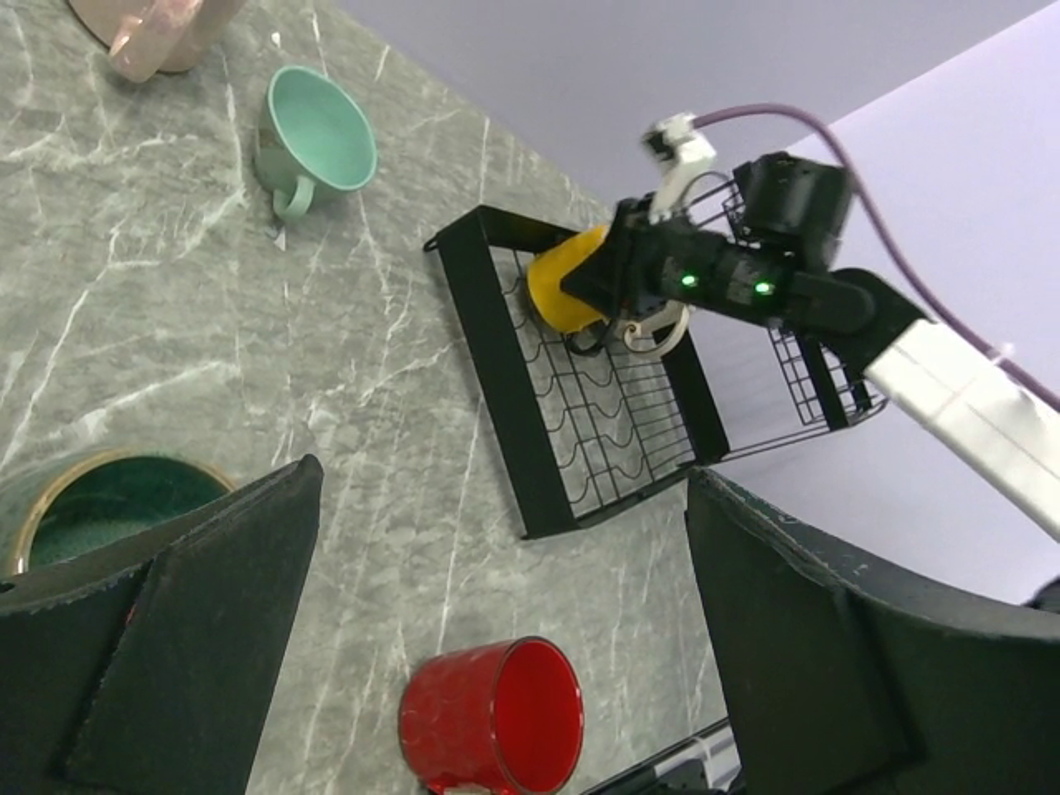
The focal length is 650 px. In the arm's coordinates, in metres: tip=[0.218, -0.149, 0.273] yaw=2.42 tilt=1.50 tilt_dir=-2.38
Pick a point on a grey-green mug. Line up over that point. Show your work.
Grey-green mug: pixel (123, 496)
Spot straight below the gripper: (62, 636)
Gap right in the image ≈ -0.004 m
Gap up in the image ≈ 0.060 m
Image right, in the arm's axes = (cos(yaw), sin(yaw)) = (cos(2.42), sin(2.42)) = (-0.751, 0.661)
Image up, in the arm's axes = (-sin(yaw), cos(yaw)) = (-0.661, -0.751)
Move = gap right * image right + gap up * image up = -0.004 * (-0.751, 0.661) + 0.060 * (-0.661, -0.751) = (-0.037, -0.048) m
New position = tip + move = (0.218, -0.149) + (-0.037, -0.048) = (0.181, -0.197) m
Length of the move = sqrt((-0.037)^2 + (-0.048)^2) = 0.061 m
Already lined up (within 0.02 m)? 0.061 >= 0.02, so no
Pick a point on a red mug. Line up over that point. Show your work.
Red mug: pixel (491, 721)
Spot straight below the gripper: (62, 636)
Gap right in the image ≈ 0.194 m
Gap up in the image ≈ -0.020 m
Image right, in the arm's axes = (cos(yaw), sin(yaw)) = (cos(2.42), sin(2.42)) = (-0.751, 0.661)
Image up, in the arm's axes = (-sin(yaw), cos(yaw)) = (-0.661, -0.751)
Move = gap right * image right + gap up * image up = 0.194 * (-0.751, 0.661) + (-0.020) * (-0.661, -0.751) = (-0.132, 0.143) m
New position = tip + move = (0.218, -0.149) + (-0.132, 0.143) = (0.086, -0.006) m
Length of the move = sqrt((-0.132)^2 + 0.143^2) = 0.195 m
Already lined up (within 0.02 m)? 0.195 >= 0.02, so no
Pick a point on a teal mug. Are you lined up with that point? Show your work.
Teal mug: pixel (333, 128)
Spot straight below the gripper: (62, 636)
Gap right in the image ≈ 0.033 m
Gap up in the image ≈ 0.366 m
Image right, in the arm's axes = (cos(yaw), sin(yaw)) = (cos(2.42), sin(2.42)) = (-0.751, 0.661)
Image up, in the arm's axes = (-sin(yaw), cos(yaw)) = (-0.661, -0.751)
Move = gap right * image right + gap up * image up = 0.033 * (-0.751, 0.661) + 0.366 * (-0.661, -0.751) = (-0.267, -0.253) m
New position = tip + move = (0.218, -0.149) + (-0.267, -0.253) = (-0.049, -0.402) m
Length of the move = sqrt((-0.267)^2 + (-0.253)^2) = 0.368 m
Lined up (within 0.02 m)? 0.368 >= 0.02, so no
